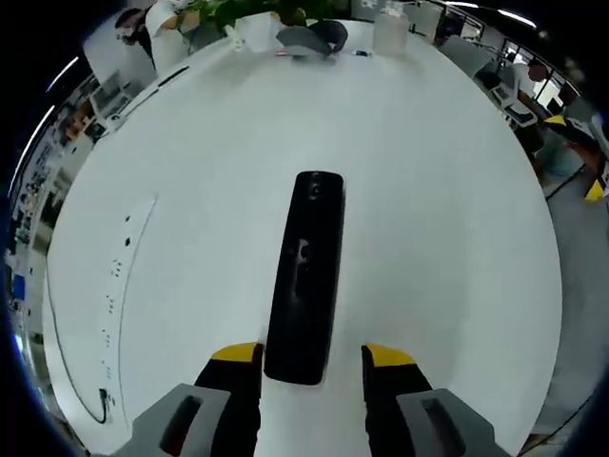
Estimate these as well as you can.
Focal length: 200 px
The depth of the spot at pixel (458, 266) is 14.1 cm.
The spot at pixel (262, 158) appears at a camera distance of 18.0 cm.
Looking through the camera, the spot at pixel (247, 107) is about 21.6 cm away.
